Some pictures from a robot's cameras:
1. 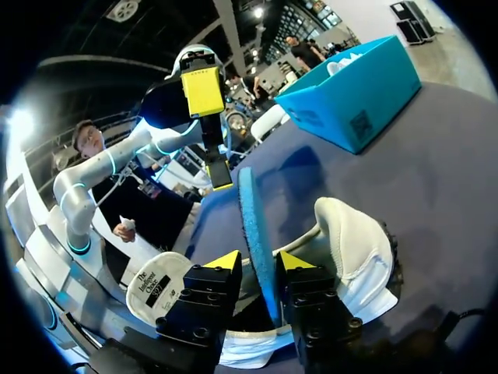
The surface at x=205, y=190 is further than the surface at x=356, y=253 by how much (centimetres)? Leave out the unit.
420.7
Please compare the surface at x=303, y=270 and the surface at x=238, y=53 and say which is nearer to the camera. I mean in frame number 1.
surface at x=303, y=270
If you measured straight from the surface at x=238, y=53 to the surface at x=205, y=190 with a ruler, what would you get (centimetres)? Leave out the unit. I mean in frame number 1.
539.0
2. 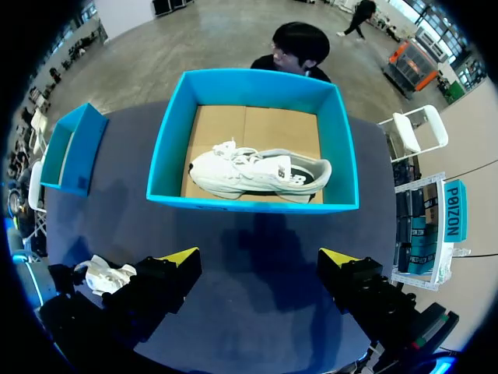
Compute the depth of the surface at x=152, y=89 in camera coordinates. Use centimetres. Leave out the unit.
125.7
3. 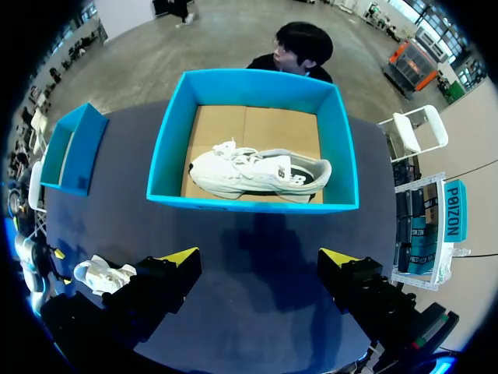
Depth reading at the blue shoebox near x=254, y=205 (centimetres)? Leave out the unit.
24.1
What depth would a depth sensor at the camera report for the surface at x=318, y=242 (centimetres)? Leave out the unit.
38.0
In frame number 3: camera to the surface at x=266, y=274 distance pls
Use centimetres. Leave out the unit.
35.4
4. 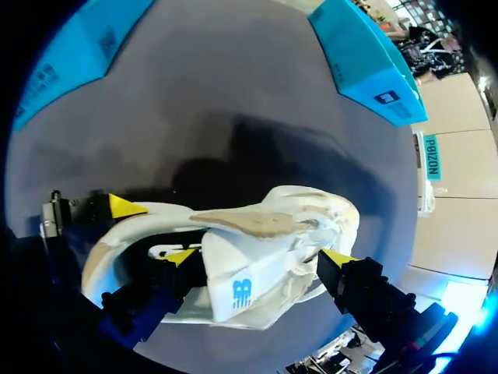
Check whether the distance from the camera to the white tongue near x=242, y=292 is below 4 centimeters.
no
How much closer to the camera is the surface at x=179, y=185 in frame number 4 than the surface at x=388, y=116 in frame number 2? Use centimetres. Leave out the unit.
137.3
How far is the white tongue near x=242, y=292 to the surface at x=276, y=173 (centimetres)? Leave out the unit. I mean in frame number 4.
15.3
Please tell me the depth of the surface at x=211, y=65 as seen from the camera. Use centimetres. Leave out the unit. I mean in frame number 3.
138.5
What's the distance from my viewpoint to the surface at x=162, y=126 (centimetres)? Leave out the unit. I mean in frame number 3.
25.1
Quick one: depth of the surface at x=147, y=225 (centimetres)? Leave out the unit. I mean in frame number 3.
34.6
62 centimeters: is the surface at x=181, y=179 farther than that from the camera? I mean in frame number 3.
no
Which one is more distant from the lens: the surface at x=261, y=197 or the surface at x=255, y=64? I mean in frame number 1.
surface at x=255, y=64
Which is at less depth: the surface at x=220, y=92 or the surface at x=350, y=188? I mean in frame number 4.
surface at x=220, y=92
